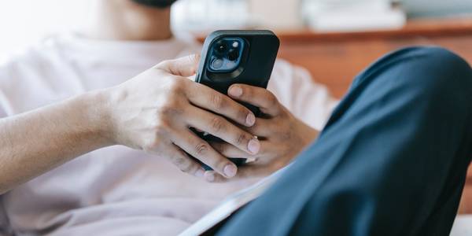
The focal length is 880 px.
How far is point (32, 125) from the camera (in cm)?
94.6
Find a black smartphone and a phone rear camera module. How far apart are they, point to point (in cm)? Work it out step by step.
Black smartphone: pixel (236, 64), depth ≈ 89.9 cm
Phone rear camera module: pixel (226, 54), depth ≈ 88.9 cm
Difference across the image ≈ 1.4 cm
Depth difference = 89.9 - 88.9 = 1.0 cm
Total distance = √(difference across the image² + depth difference²) = √(1.4² + 1.0²) = 1.7 cm
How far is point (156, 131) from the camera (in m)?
0.90
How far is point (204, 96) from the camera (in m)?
0.89
